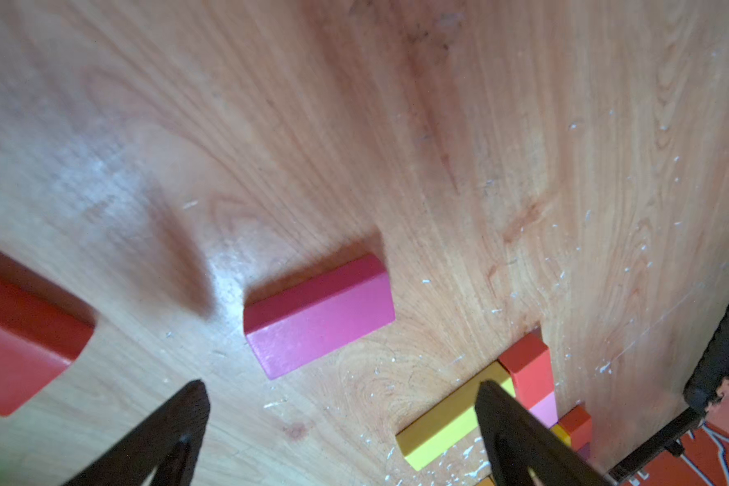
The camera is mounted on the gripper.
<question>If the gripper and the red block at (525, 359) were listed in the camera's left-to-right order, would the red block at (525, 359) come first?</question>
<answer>No.</answer>
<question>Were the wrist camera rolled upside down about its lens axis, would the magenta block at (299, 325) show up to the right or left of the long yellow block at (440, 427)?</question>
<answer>Right.</answer>
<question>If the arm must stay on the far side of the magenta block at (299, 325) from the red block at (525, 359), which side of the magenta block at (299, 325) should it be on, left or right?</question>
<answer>Left.</answer>
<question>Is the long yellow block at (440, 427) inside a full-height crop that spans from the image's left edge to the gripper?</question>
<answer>No.</answer>
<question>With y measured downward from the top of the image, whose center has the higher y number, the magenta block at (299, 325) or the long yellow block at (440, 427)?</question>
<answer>The long yellow block.</answer>
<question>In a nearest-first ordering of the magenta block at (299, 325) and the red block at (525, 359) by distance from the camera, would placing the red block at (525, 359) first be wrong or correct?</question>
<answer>Wrong.</answer>
